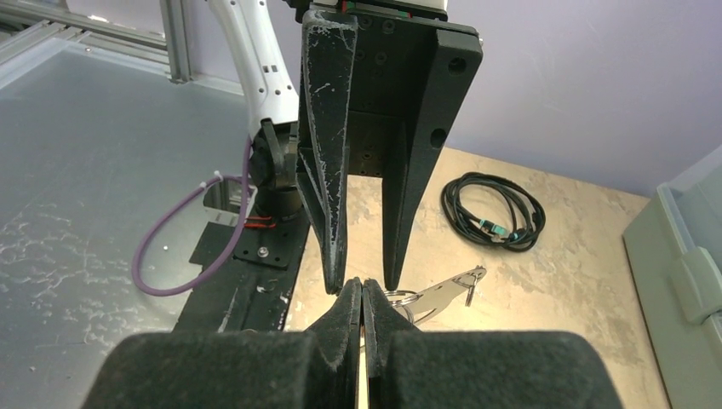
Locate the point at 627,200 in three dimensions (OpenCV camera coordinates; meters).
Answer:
(0.537, -0.018, 0.759)

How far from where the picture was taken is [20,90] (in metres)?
0.58

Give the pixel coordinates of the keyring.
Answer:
(443, 294)

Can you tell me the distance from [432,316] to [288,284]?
0.614 ft

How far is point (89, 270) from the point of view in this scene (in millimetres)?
411

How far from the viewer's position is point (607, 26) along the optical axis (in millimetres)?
588

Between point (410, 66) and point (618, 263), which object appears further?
point (618, 263)

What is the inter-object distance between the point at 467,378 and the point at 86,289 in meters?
0.49

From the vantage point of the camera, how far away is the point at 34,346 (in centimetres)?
35.0

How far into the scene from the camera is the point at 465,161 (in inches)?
28.52

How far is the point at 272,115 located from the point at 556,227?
517 mm

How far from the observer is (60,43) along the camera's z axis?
67.8 cm

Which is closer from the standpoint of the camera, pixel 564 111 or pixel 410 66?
pixel 410 66

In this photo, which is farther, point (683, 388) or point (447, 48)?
point (683, 388)

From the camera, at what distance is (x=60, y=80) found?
61.2cm

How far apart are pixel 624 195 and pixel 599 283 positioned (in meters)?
0.29

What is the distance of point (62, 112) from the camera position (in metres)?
0.56

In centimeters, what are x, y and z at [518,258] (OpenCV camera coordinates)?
(23.6, 7.7, 58.0)
